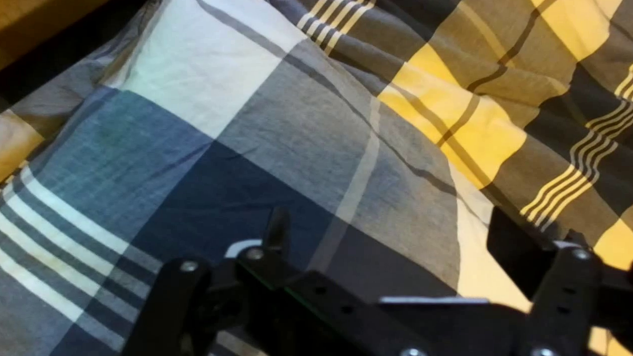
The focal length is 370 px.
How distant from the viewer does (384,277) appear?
183mm

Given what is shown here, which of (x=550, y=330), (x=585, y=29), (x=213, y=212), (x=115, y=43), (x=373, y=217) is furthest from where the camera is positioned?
(x=585, y=29)

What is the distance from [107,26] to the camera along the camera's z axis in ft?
0.963

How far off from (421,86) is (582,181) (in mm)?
226

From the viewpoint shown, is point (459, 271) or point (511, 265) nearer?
point (511, 265)

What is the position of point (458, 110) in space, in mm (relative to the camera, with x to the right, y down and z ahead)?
(132, -63, 342)

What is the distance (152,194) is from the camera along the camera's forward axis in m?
0.170

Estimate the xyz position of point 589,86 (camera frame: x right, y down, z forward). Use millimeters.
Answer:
(306, -103, 412)

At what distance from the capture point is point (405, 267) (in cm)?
18.9

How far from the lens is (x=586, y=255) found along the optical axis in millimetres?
112

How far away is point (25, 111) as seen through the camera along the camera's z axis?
272mm

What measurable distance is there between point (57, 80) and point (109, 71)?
0.039 metres

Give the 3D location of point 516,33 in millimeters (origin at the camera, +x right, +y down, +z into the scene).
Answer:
(209, -151, 386)

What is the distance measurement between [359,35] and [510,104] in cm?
17.5

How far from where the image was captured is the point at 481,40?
0.367 meters

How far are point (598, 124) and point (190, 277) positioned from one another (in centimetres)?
47.3

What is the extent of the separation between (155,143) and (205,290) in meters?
0.098

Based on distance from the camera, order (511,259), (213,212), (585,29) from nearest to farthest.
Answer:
(511,259) < (213,212) < (585,29)

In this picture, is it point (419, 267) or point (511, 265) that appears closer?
point (511, 265)

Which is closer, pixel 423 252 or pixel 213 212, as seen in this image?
pixel 213 212

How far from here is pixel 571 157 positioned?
1.307 ft

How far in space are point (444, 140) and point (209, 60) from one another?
230 millimetres

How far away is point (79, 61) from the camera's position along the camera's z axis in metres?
0.291
